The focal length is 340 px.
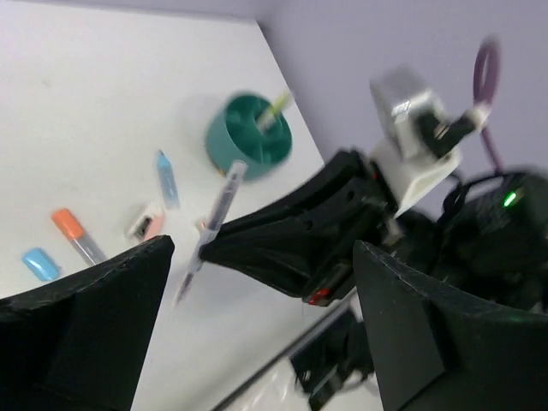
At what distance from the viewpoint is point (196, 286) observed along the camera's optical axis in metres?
0.547

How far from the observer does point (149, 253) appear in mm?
127

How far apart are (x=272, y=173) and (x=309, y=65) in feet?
1.042

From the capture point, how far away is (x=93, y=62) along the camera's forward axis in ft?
1.822

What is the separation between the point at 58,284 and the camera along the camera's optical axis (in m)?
0.091

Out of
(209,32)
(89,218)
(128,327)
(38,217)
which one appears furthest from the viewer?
(209,32)

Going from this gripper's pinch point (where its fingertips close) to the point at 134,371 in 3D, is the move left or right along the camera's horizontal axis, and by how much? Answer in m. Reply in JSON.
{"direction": "left", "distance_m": 0.042}

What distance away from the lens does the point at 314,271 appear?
23.1 centimetres

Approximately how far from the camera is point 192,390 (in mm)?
496

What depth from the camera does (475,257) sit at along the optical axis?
0.218 metres

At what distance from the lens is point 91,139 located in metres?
0.516

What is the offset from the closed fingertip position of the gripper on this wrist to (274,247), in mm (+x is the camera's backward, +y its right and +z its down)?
(-77, 6, 10)

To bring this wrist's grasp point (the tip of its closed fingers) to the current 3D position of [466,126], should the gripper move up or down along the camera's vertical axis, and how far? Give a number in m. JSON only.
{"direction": "up", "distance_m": 0.058}

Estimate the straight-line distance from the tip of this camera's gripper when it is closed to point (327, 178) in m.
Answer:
0.092

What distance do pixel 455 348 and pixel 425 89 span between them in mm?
151

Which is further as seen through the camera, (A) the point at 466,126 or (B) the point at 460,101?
(B) the point at 460,101

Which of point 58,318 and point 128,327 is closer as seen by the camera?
point 58,318

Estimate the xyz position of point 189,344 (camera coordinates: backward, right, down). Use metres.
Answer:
(-0.513, -0.129, 0.209)

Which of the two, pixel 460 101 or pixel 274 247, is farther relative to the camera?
pixel 460 101

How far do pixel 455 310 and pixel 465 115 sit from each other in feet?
0.440

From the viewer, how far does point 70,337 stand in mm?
79

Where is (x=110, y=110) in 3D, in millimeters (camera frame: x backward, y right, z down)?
(-548, -268, -160)

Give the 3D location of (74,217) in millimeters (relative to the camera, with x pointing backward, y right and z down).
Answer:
(-458, -275, 12)

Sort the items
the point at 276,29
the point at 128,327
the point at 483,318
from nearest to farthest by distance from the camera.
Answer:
the point at 483,318
the point at 128,327
the point at 276,29

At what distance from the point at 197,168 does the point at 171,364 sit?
32.7 cm

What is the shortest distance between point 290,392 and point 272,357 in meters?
0.068

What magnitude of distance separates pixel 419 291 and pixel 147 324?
96 mm
